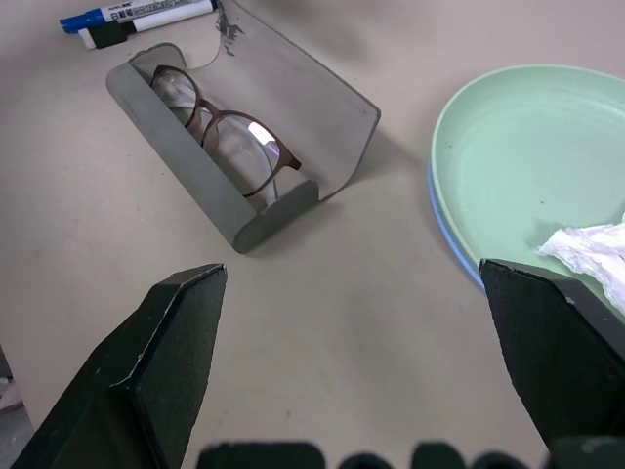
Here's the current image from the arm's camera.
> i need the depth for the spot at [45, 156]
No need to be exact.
26 cm
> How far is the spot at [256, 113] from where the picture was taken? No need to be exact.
27 cm
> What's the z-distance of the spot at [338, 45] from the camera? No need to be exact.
31 cm
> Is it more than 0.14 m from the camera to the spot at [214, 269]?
No
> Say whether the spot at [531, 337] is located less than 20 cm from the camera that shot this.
Yes
